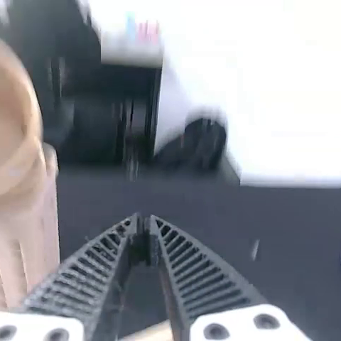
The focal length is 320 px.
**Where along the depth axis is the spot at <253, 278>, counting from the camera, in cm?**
37.2 centimeters

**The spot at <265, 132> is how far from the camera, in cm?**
104.6 centimeters

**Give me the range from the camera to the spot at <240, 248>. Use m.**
0.411 meters

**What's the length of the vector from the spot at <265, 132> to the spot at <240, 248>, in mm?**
707 millimeters

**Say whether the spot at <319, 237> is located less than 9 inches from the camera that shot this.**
no

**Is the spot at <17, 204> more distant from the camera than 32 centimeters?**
no

